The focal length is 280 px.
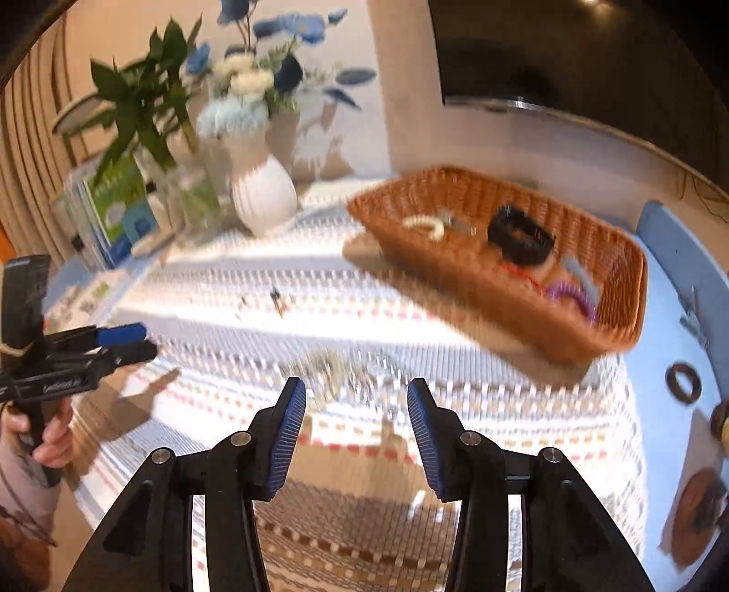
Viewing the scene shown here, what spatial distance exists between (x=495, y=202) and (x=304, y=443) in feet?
1.086

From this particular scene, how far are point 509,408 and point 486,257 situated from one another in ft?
0.484

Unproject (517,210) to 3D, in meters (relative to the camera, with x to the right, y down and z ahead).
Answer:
(0.160, -0.102, 0.237)

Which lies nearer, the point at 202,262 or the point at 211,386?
the point at 211,386

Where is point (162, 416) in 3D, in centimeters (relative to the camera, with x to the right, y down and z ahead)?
(-18.2, 9.8, 20.1)

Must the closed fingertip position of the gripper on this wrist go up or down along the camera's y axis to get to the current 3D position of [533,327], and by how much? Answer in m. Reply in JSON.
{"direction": "up", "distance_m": 0.025}

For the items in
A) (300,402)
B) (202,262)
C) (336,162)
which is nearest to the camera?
(300,402)

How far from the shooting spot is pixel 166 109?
274 millimetres

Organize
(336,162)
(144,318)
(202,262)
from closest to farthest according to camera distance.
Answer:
(144,318) → (202,262) → (336,162)

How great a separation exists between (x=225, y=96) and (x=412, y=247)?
301 millimetres

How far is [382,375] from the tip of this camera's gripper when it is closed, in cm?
7.9

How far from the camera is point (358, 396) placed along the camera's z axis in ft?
0.644

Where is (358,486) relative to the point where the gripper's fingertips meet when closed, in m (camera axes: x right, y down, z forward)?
(-0.001, 0.072, 0.021)

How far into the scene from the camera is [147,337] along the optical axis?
28.3cm

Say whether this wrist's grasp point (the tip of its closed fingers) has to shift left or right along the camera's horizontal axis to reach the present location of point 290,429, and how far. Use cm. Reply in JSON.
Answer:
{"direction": "left", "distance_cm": 2.6}

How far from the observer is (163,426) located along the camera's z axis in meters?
0.193

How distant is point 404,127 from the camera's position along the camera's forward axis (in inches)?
14.09

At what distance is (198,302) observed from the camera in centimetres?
31.4

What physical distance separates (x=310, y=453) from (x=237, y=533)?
13.7 centimetres

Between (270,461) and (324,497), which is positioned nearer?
(270,461)

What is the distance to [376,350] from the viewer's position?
0.224 m

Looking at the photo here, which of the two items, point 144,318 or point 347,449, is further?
point 144,318

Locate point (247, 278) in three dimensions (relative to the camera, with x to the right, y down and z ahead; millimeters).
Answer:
(-140, -41, 331)

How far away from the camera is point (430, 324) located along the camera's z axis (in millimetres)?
234

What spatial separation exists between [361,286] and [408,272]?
0.164 feet

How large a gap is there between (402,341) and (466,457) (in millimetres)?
158

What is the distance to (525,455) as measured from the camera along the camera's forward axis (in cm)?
6.9
